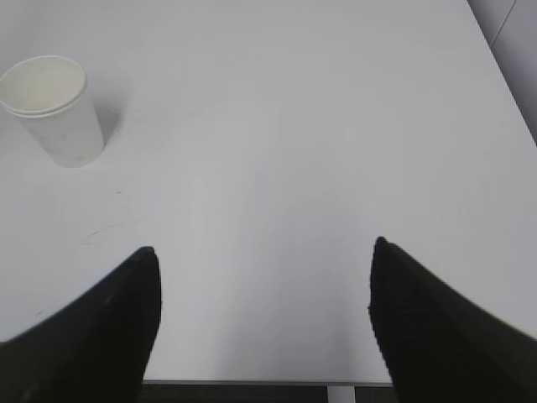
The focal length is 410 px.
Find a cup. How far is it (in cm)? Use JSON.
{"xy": [44, 92], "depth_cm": 35.0}
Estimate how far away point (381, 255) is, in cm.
11.1
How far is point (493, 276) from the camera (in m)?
0.348
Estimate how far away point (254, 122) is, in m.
0.416
